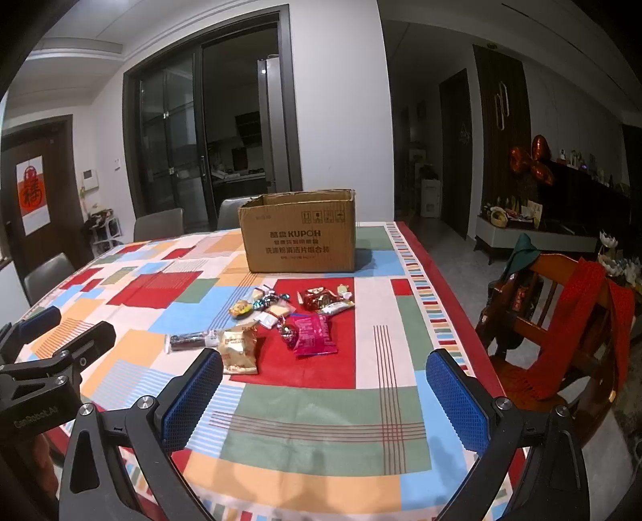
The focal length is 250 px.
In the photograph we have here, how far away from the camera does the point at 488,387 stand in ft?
0.735

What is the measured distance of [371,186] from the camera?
150.1cm

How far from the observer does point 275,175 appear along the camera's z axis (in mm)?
1751

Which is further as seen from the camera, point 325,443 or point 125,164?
point 125,164

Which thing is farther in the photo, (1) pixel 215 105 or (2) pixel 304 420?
(1) pixel 215 105

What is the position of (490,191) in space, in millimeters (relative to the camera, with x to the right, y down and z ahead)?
(1721, -880, 2033)

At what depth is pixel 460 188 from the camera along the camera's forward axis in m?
2.626

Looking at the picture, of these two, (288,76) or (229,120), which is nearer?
(288,76)

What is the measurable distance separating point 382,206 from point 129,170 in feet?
7.040

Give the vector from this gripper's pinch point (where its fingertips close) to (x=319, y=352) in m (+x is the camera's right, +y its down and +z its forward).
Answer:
(-0.008, 0.063, 0.185)

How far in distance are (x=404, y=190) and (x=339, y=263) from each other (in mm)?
3497

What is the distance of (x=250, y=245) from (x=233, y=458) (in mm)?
412

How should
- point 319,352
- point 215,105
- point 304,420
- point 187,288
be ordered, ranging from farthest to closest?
1. point 215,105
2. point 187,288
3. point 319,352
4. point 304,420

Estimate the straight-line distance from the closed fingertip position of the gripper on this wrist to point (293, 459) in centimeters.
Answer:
15.2

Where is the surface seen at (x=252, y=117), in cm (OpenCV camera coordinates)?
(-108.2, -240.4, 307.0)

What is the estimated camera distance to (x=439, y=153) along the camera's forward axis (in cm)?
310.4

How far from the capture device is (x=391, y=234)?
2.350 feet

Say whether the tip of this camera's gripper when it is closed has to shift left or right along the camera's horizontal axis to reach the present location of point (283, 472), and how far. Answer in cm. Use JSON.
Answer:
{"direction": "left", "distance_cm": 3.9}

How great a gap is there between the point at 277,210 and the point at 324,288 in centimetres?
17.6

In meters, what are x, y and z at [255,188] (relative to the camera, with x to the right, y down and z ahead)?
(-1.036, -1.320, 3.448)

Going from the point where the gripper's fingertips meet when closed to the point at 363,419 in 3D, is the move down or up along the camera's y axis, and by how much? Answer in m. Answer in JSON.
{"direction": "down", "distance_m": 0.112}

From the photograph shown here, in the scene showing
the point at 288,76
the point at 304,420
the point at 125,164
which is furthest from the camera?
the point at 125,164

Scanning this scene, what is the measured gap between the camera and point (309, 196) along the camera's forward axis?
582 mm

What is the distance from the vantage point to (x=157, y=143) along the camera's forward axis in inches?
59.39

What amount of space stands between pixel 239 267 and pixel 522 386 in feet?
2.545

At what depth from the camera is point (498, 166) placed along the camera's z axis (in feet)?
6.177

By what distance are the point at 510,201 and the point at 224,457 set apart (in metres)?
2.891
